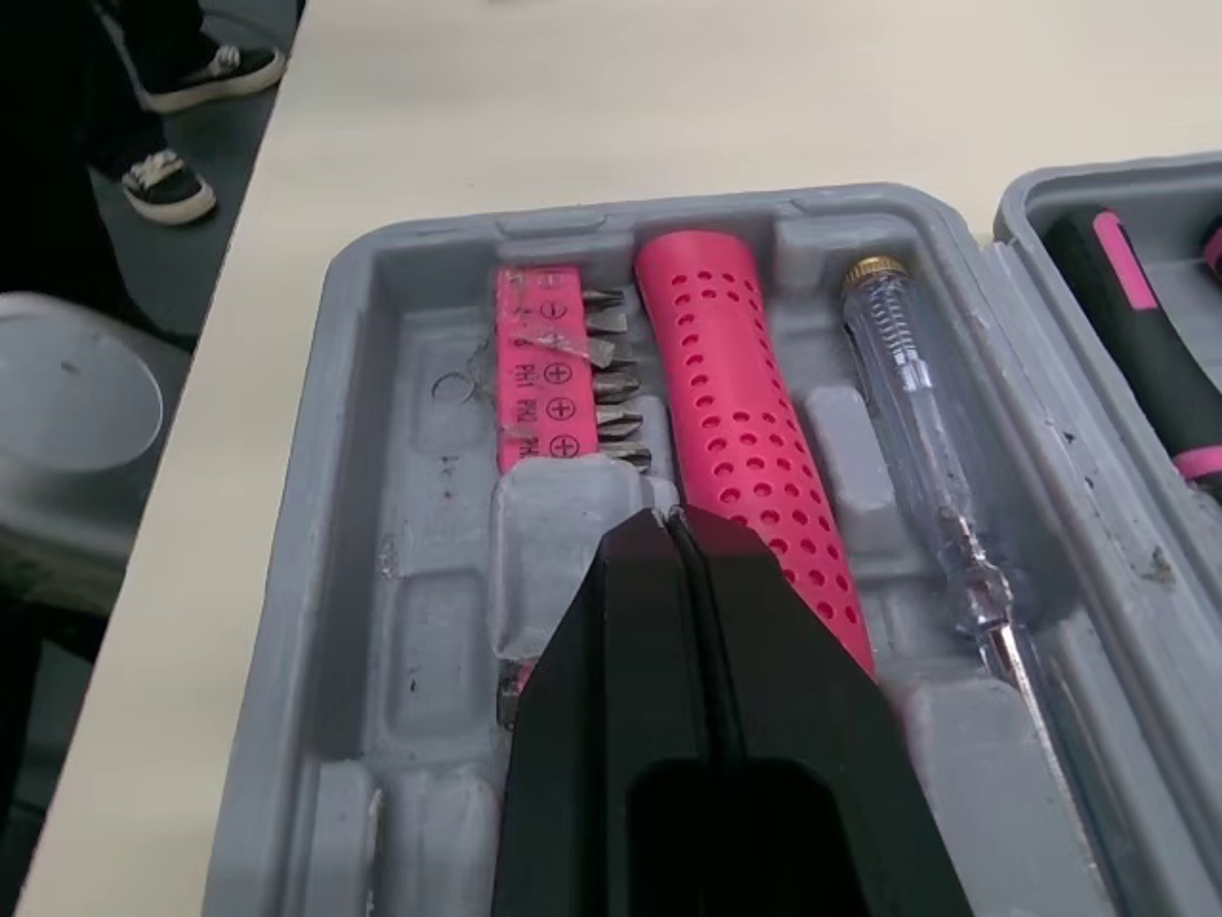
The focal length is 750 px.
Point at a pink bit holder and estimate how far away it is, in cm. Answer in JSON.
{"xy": [745, 457], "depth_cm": 11.3}
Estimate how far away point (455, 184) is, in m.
0.19
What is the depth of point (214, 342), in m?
0.16
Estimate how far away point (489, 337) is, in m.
0.15
